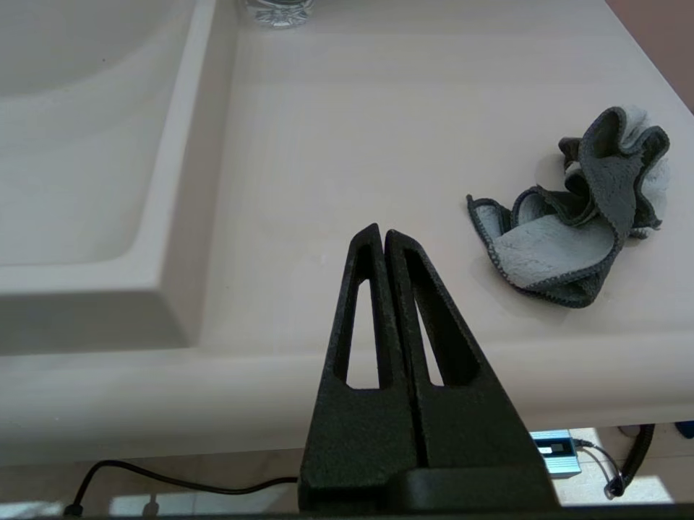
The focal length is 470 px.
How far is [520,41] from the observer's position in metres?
0.430

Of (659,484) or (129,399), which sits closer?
(129,399)

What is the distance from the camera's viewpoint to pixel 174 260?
0.738 feet

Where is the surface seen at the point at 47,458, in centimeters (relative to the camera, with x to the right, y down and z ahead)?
(-15.6, 10.4, 24.2)

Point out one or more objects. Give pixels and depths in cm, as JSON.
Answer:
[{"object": "towel", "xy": [583, 210], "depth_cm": 26.4}]

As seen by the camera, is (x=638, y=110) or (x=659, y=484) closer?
(x=638, y=110)

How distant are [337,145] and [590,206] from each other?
6.99 inches

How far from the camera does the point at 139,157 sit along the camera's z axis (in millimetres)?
368

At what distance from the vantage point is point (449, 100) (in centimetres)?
38.1

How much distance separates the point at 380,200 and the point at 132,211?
0.176m

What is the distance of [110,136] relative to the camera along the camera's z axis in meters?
0.390

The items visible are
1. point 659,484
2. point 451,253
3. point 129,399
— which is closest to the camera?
point 129,399

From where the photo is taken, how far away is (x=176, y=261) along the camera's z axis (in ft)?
0.746

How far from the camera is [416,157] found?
34.2cm

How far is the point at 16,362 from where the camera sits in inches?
9.11

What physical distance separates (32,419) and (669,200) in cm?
41.0

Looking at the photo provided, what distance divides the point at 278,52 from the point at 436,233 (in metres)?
0.231

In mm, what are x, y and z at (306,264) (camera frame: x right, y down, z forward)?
(-25, 3, 283)
